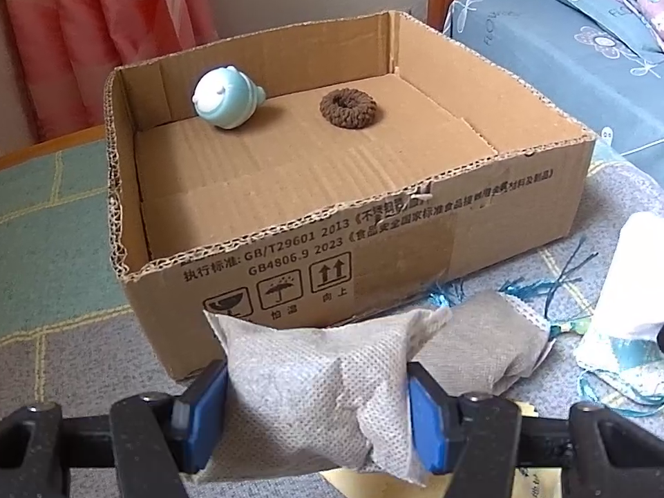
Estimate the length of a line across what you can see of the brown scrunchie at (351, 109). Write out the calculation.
Real span: about 4.3 cm
Edges: (320, 108), (376, 108)
Span in the image = 376 - 320 = 56 px
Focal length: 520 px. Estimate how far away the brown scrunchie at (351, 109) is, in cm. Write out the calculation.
Depth = focal length * real span / span in the image = 520 * 4.3 / 56 = 39.9 cm
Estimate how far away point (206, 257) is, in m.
0.197
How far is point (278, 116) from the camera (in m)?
0.402
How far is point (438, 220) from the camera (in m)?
0.238
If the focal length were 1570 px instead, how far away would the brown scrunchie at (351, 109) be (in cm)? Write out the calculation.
Depth = focal length * real span / span in the image = 1570 * 4.3 / 56 = 120.6 cm
